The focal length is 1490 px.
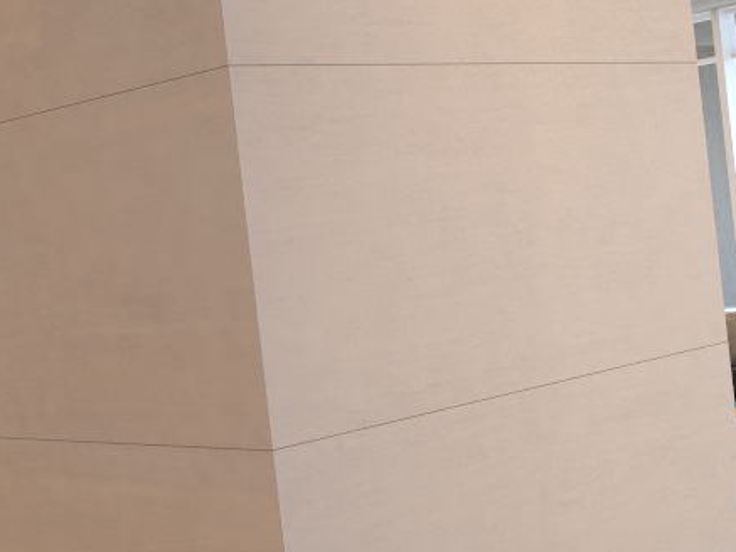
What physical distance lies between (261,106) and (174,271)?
0.34 metres

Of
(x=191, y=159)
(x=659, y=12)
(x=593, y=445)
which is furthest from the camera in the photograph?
(x=659, y=12)

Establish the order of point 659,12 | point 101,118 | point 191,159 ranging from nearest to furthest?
point 191,159 < point 101,118 < point 659,12

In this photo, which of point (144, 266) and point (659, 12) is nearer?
point (144, 266)

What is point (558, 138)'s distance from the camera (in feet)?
9.63

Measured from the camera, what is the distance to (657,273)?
3.11 metres

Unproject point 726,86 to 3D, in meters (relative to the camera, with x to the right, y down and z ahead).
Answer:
(3.81, -2.02, 15.57)

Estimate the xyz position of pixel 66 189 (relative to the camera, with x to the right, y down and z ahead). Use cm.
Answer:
(-55, -16, 286)

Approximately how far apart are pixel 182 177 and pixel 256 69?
0.23m

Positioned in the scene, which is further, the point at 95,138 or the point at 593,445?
the point at 593,445

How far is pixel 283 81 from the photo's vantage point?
2509mm

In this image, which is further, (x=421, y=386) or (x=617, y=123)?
(x=617, y=123)

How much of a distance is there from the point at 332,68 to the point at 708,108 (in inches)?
554

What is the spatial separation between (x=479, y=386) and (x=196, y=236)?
1.95ft

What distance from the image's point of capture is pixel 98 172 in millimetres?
2770

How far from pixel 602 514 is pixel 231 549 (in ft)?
2.60

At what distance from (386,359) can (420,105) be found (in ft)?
1.52

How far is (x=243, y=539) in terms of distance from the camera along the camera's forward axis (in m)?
2.55

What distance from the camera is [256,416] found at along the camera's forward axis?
2.48 m

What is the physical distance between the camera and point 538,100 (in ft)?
9.52

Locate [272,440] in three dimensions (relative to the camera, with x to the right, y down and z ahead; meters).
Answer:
(-0.15, 0.26, 2.46)

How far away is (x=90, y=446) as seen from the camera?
2897 mm

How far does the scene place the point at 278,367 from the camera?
2.48 metres
